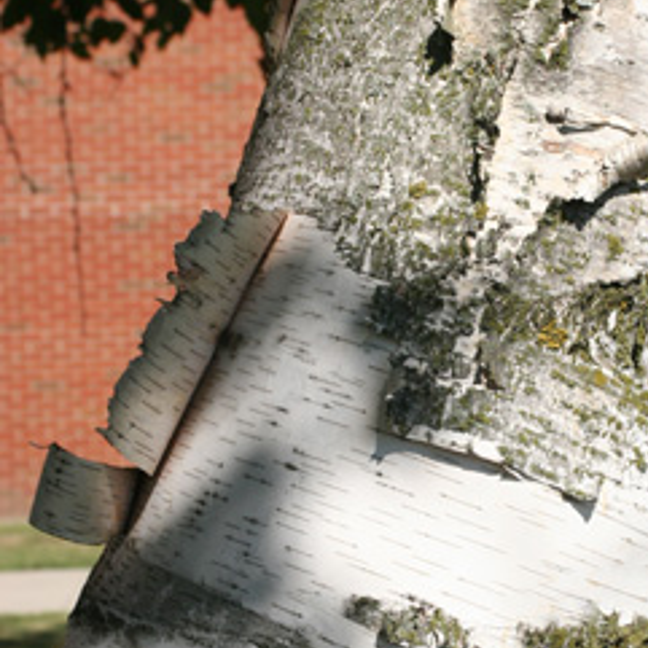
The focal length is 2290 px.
Operator: What's the z-distance of the curled bark piece at (82, 498) from the camera in cm? Round it.
Robot: around 105 centimeters
Operator: From this vantage point, how far off is the peeling bark strip at (186, 334) in cm? Round it.
Robot: around 104 centimeters
Operator: How wide does the hand have to open to take the curled bark piece at (82, 498) in cm? Round it.
Robot: around 4 centimeters
